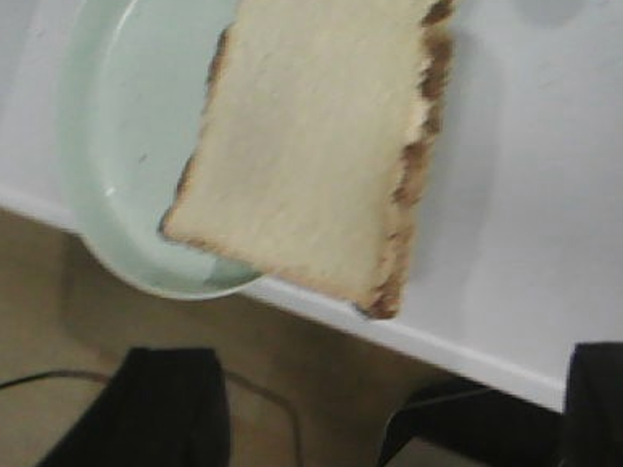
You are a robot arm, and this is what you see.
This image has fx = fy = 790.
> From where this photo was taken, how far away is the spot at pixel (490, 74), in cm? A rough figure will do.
~30 cm
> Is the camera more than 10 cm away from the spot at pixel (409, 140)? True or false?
True
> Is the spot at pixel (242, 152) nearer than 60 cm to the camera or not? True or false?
True
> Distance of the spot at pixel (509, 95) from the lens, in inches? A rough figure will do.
~12 in
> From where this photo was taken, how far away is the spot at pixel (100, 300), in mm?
~1499 mm
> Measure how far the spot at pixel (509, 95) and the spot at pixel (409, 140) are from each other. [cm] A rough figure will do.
~5 cm
